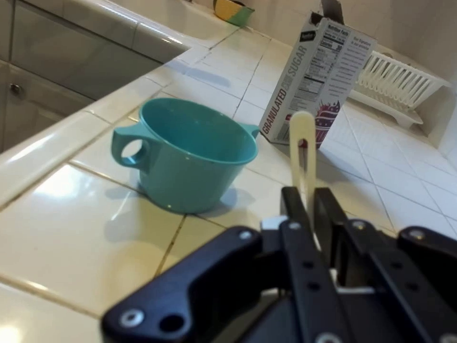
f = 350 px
Operator: For a two-finger grasp, how wide is the blue two-handled cup seen at (185, 178)? Answer in a sentence.
Robot: In reality, the blue two-handled cup seen at (185, 178) is 92 millimetres wide.
Operator: Quick one: depth of the blue two-handled cup seen at (185, 178)? Answer in a sentence.
Robot: The blue two-handled cup seen at (185, 178) sits 248 millimetres from the camera.
